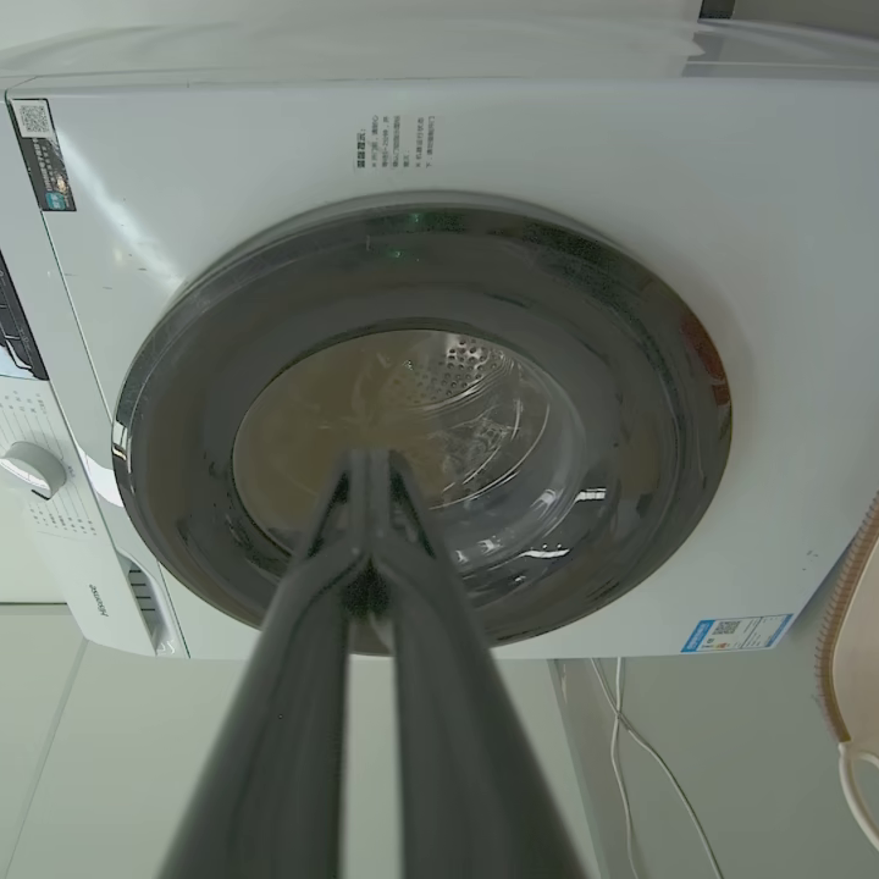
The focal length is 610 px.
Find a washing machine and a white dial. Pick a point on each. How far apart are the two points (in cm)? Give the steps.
Washing machine: pixel (602, 258), depth: about 36.0 cm
White dial: pixel (32, 468), depth: about 52.1 cm
Gap across the image: about 44.8 cm
Depth gap = 52.1 - 36.0 = 16.1 cm
Distance = sqrt(gap across the image^2 + depth gap^2) = sqrt(44.8^2 + 16.1^2) = 47.6 cm
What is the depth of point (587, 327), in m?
0.40
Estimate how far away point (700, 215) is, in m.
0.39
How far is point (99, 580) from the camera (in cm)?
64.7
